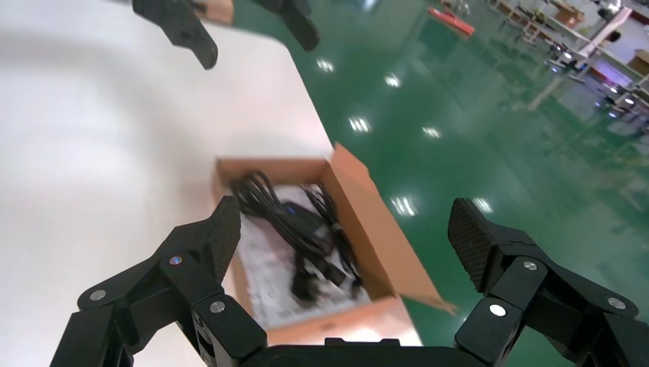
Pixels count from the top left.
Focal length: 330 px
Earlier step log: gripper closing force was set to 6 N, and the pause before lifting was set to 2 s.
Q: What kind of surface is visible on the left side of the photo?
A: A white tabletop
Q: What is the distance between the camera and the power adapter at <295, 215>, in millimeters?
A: Looks like 475 millimetres.
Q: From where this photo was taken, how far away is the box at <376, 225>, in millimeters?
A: It's 502 millimetres away.
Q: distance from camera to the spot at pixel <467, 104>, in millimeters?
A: Roughly 2675 millimetres.
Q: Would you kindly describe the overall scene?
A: The view looks past the black jaws of a gripper towards an open brown carton that holds coiled black cables. The carton is at the edge of a white table, and beyond it lies a shiny green floor reflecting overhead lights. Tables and other items can be seen in the blurred background at the upper right.
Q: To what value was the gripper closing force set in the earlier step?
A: 6 N
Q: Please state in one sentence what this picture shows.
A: A black two-jawed gripper is held open over an open cardboard box containing black cables.
